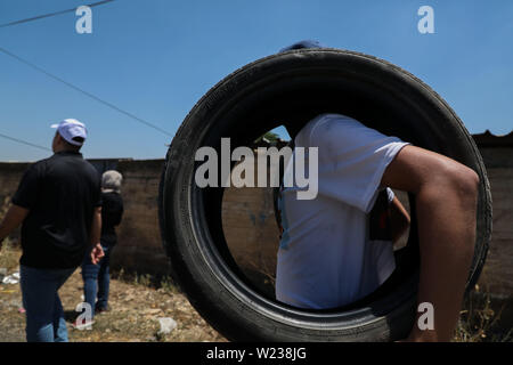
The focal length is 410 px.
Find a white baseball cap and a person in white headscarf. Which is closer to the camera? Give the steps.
White baseball cap: pixel (72, 130), depth ~ 258.8 cm
Person in white headscarf: pixel (107, 243), depth ~ 402.0 cm
Comparison: 258.8 < 402.0
Answer: white baseball cap
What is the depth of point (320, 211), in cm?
123.2
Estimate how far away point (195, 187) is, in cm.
123.2
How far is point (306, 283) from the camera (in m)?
1.24
